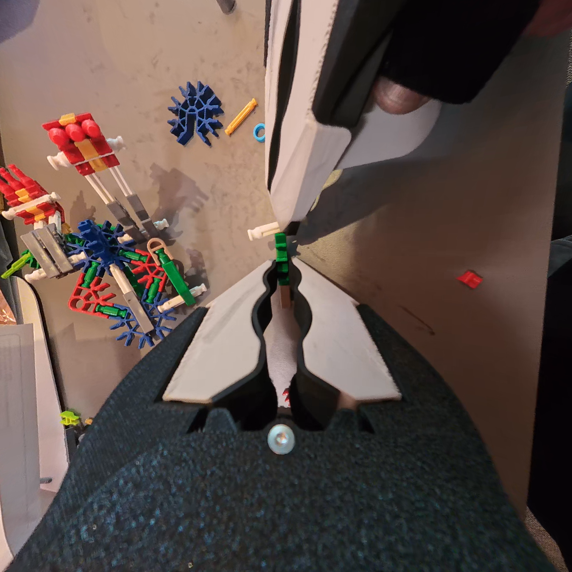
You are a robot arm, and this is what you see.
the spot at column 11, row 276 vs the white rod at pixel column 263, row 230 nearer ... white rod at pixel column 263, row 230
the spot at column 83, row 266 camera range (mm) ... 154
how much farther the spot at column 388, row 233 is than the spot at column 257, row 311 (mm) ... 42
viewer distance to the multicoloured rod-and-connector model at pixel column 117, row 256 (mm) ... 157
foreground pick, the spot at column 204, row 358 vs the spot at column 141, row 295 ... spot at column 204, row 358
the spot at column 50, row 69 depth value (mm) ... 185
the multicoloured rod-and-connector model at pixel column 117, row 256 to the spot at column 83, row 266 dist (mm) ... 21
